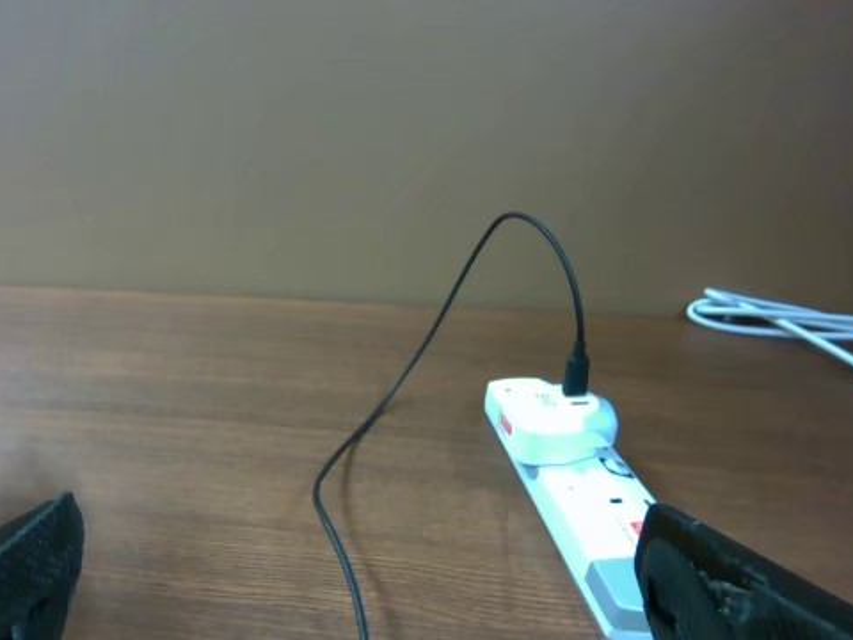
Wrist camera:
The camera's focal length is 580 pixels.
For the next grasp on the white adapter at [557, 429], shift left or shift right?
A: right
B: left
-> A
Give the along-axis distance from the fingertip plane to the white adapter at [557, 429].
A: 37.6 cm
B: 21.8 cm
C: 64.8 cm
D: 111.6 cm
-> B
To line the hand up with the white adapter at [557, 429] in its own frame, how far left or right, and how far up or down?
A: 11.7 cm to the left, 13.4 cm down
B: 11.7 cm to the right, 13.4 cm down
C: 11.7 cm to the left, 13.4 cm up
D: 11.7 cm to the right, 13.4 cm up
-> B
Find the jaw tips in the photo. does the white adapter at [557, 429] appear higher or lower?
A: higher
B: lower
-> A
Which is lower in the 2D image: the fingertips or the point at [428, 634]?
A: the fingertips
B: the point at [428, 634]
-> B
